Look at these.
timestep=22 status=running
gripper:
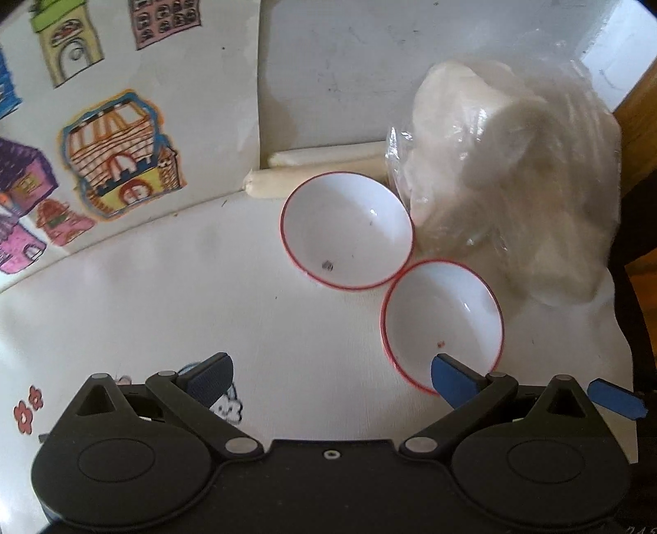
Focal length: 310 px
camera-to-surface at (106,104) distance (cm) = 11.9
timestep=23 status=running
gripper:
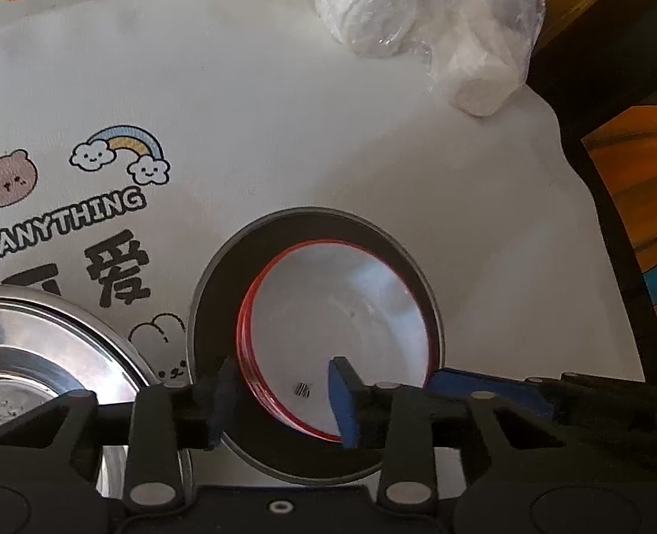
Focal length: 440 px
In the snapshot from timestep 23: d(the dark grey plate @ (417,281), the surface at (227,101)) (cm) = 16.7
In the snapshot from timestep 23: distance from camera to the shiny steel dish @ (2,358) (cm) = 15.8
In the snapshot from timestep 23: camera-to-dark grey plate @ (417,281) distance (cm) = 21.9
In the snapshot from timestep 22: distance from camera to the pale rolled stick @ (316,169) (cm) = 23.0
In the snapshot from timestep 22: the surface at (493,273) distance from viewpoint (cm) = 24.5
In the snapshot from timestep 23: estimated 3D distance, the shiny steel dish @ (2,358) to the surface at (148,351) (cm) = 7.6
